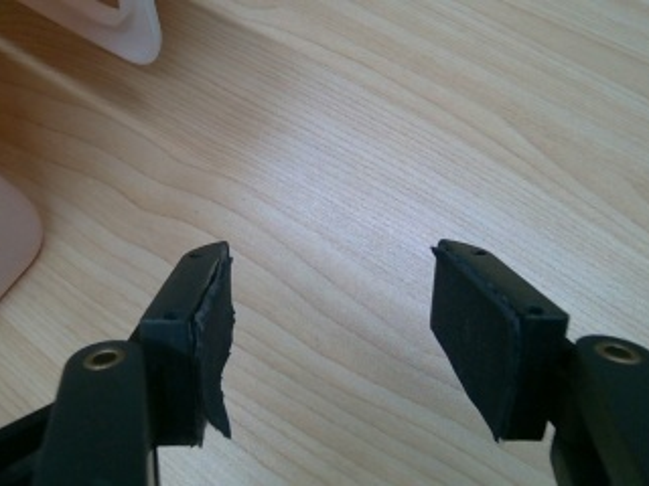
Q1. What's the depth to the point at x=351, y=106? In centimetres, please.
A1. approx. 20.9 centimetres

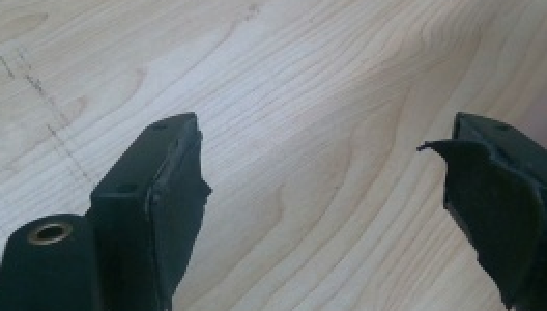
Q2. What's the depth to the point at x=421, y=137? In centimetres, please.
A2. approx. 26.0 centimetres

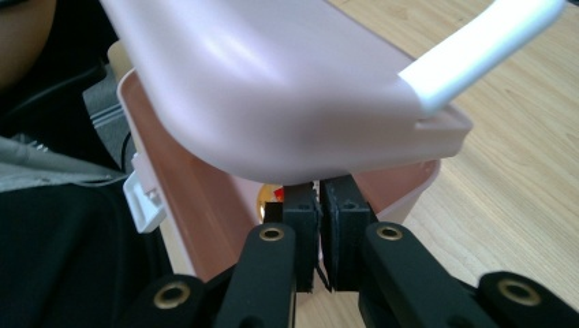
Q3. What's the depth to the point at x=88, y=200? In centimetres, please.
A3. approx. 32.0 centimetres

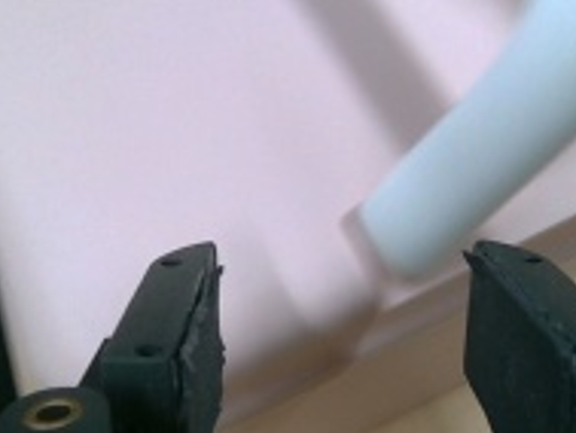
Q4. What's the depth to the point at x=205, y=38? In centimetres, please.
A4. approx. 19.4 centimetres

